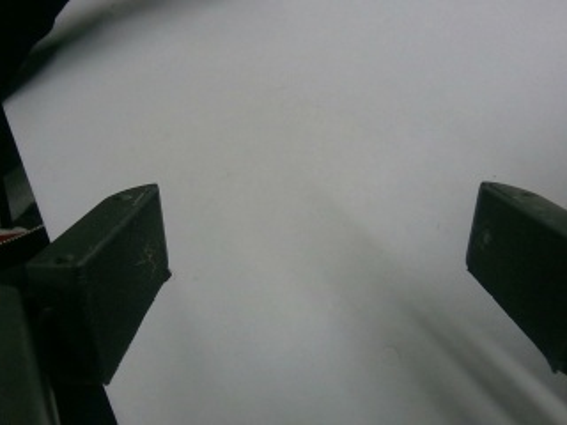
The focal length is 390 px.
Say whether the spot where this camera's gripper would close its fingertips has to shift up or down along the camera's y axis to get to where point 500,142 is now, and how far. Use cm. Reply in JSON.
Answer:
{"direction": "up", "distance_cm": 3.8}

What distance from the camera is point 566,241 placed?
0.235 feet

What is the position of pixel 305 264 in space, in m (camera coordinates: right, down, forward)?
(0.010, 0.023, 0.168)

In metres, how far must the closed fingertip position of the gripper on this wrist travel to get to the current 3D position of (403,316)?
0.06

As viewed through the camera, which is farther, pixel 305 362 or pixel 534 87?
pixel 534 87

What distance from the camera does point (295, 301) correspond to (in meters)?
0.16

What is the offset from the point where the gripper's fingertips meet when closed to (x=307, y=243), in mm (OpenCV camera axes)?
(0, 7, 61)

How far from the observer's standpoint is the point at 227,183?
20.8cm

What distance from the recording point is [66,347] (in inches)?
2.71

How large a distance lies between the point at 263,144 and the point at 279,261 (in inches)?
2.93

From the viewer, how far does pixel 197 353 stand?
0.16 metres

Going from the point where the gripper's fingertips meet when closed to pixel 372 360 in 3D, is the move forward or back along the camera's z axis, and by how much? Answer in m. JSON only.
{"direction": "forward", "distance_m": 0.027}

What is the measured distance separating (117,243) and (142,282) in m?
0.01

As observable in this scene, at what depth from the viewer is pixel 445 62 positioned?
0.21m

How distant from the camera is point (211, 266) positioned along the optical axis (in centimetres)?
18.2

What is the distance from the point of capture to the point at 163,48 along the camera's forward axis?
306mm

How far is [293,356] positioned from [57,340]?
9.7 cm

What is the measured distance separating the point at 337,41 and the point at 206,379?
21.1cm

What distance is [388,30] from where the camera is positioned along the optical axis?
9.39 inches

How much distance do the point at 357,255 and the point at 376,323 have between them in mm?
30

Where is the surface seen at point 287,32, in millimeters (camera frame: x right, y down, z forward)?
(3, -126, 269)

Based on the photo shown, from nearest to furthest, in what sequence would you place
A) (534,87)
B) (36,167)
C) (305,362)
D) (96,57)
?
(305,362), (534,87), (36,167), (96,57)

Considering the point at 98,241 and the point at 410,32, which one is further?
the point at 410,32

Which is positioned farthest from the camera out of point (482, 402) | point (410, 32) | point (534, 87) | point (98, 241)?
point (410, 32)

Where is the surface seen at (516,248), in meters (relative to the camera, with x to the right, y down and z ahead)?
(0.052, 0.008, 0.085)

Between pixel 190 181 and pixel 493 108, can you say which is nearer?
pixel 493 108

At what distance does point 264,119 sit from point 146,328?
0.425 ft
